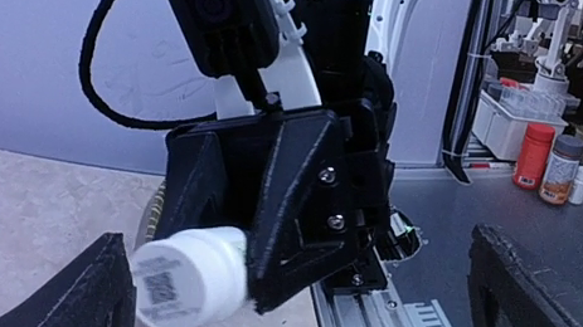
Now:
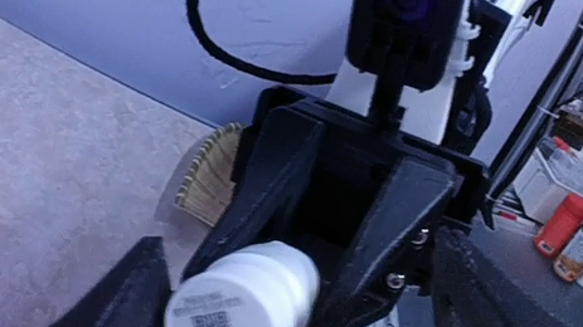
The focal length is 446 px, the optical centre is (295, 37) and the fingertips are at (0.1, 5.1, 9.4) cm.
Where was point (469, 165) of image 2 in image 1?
[349, 105]
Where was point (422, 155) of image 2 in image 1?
[301, 115]
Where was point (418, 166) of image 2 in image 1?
[298, 123]
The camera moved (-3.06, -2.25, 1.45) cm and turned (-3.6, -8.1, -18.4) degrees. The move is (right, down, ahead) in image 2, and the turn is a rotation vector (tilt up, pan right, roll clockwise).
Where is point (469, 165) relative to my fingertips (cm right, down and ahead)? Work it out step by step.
Same point in image 1: (349, 105)
Lens distortion: too large to triangulate
Estimated depth ≈ 15.7 cm
Right of the camera ≈ 6.7 cm
Down from the camera ≈ 4.9 cm
Offset = (right, down, depth) - fingertips = (6.7, 4.9, 15.7) - (0.1, 5.1, 9.4) = (6.6, -0.2, 6.3) cm
Is that point where the fingertips would close? no
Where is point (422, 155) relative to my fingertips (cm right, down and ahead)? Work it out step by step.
Same point in image 1: (301, 115)
Lens distortion: too large to triangulate
Estimated depth ≈ 15.1 cm
Right of the camera ≈ 4.5 cm
Down from the camera ≈ 4.2 cm
Offset = (right, down, depth) - fingertips = (4.5, 4.2, 15.1) - (0.1, 5.1, 9.4) = (4.4, -0.9, 5.7) cm
Is that point where the fingertips would close? no
